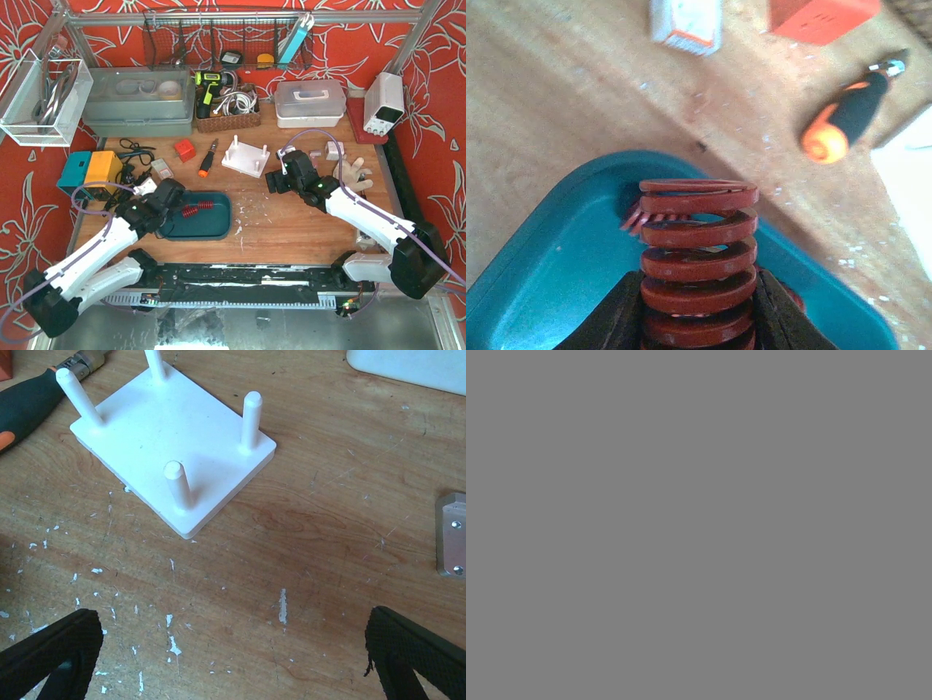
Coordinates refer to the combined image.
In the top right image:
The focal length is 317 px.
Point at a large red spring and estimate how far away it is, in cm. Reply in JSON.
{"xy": [699, 257], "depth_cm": 6.7}
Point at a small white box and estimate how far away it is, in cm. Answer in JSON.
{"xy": [687, 9], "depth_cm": 21.1}
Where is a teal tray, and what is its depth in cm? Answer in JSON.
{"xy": [537, 261], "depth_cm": 17.6}
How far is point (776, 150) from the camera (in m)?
0.26
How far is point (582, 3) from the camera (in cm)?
20.6
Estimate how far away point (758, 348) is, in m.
0.08
